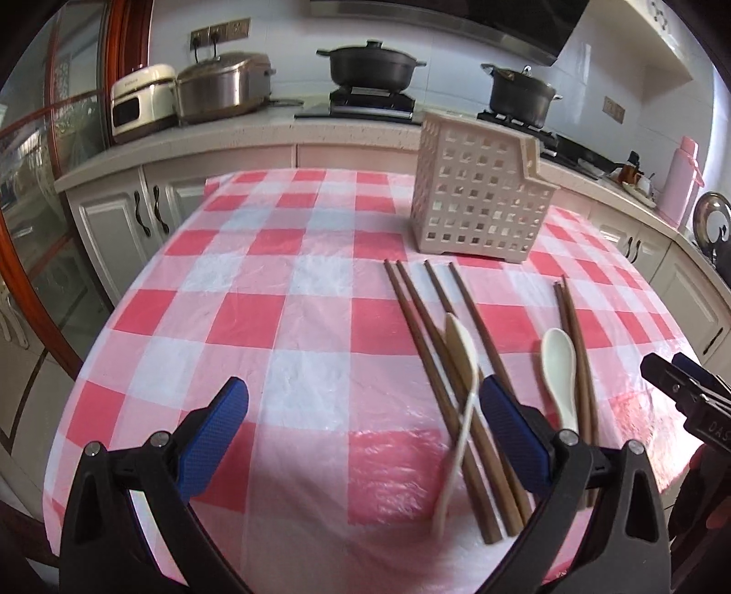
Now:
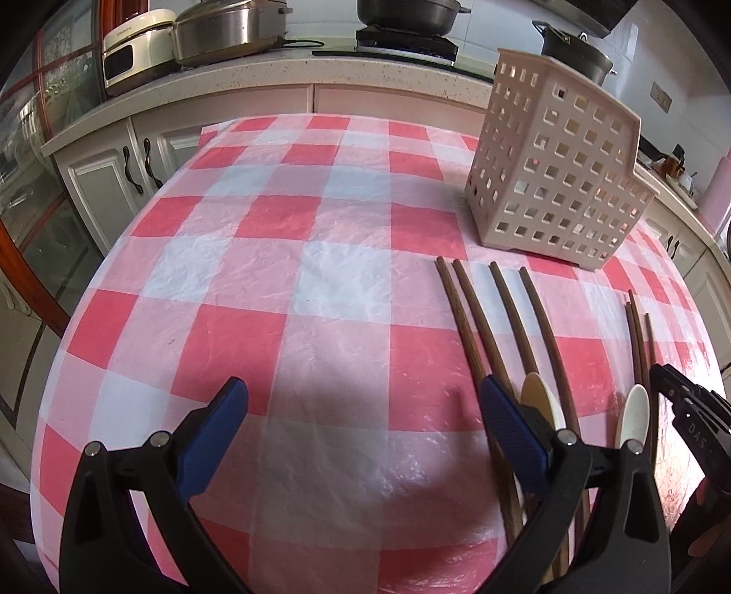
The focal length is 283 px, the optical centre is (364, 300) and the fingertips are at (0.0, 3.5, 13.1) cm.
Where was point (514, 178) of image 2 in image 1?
[431, 200]
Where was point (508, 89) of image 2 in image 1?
[426, 139]
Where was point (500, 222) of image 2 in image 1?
[429, 232]
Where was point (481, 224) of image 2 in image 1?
[418, 237]
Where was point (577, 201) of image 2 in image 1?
[485, 208]
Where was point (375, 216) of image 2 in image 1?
[343, 239]
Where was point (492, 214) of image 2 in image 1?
[422, 228]
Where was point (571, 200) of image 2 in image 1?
[479, 208]
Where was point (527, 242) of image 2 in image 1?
[453, 245]
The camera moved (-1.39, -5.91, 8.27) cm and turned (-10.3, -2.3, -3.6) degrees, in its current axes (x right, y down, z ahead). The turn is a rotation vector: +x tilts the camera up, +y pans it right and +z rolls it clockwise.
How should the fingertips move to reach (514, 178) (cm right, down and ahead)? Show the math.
Same point in image 1: (431, 200)
Lens distortion: too large to triangulate
Depth ≈ 15.1 cm
Right of the camera ≈ 9.7 cm
Down from the camera ≈ -7.9 cm
From the fingertips = (right, down, depth) - fingertips = (9.7, -7.9, 15.1) - (0.0, 3.5, 13.1) = (9.7, -11.4, 2.0) cm
Would the fingertips close on that exact spot? no
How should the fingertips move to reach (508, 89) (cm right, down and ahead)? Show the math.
Same point in image 1: (426, 139)
Lens distortion: too large to triangulate
Depth ≈ 13.6 cm
Right of the camera ≈ 10.1 cm
Down from the camera ≈ -14.8 cm
From the fingertips = (right, down, depth) - fingertips = (10.1, -14.8, 13.6) - (0.0, 3.5, 13.1) = (10.1, -18.3, 0.5) cm
Would the fingertips close on that exact spot? no
